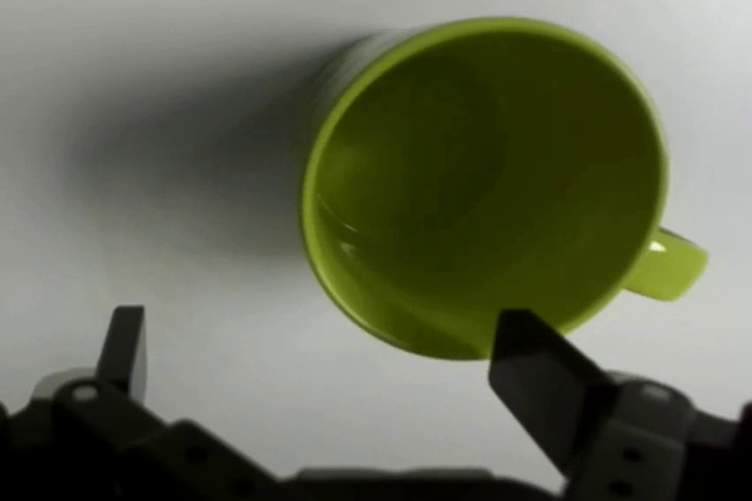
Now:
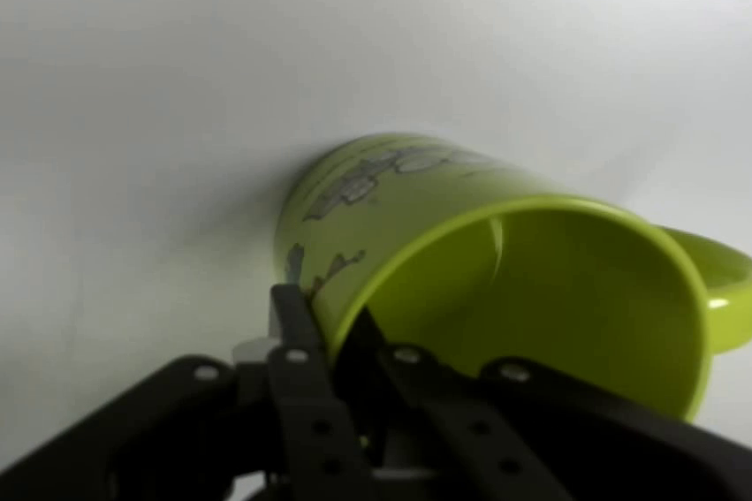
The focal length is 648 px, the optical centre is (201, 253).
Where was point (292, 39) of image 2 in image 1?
out of view
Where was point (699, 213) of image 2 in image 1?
[716, 117]
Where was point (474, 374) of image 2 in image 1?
moved
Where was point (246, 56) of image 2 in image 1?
out of view
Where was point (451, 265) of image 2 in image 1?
[463, 97]
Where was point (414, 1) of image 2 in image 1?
out of view
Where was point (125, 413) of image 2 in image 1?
on the gripper
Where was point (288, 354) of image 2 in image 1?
on the gripper
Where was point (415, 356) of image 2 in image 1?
on the gripper
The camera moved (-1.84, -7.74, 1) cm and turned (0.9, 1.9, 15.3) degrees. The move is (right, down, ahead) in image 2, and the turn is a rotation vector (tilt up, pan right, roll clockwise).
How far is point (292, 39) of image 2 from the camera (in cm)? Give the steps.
Match in image 1: out of view, so can't triangulate
Estimated depth ~ 21.0 cm
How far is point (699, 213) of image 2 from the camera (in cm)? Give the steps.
Match in image 1: (716, 117)
Lens distortion: small
Corrected for the turn = (716, 117) rotated by (-0.9, -1.9, -15.3) degrees = (629, 6)
Parallax in y = 6 - 213 = -207 px
Pixels from centre = 6 - 253 = -247 px
Depth = (focal length * move down - pixels from centre * move ahead) / parallax = (648 * (-7.74) - (-247) * 1) / (-207) = (-5015.52 - (-247)) / (-207) = -4768.52 / (-207) = 23.0 cm
